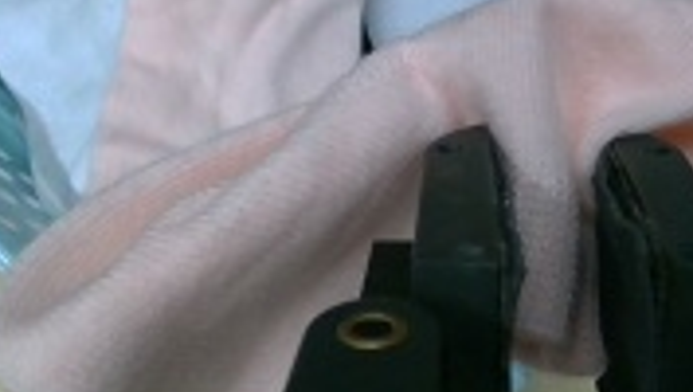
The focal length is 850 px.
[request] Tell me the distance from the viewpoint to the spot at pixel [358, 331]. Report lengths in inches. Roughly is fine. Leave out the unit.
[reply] 3
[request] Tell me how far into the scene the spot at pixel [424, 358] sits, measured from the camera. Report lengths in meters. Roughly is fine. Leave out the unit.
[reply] 0.07
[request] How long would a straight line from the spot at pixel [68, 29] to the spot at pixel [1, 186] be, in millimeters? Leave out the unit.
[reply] 63
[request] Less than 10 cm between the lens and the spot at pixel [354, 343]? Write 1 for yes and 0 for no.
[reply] 1
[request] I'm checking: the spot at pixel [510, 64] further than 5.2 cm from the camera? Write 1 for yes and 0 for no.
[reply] 1
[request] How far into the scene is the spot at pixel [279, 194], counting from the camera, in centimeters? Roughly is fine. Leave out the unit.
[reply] 11
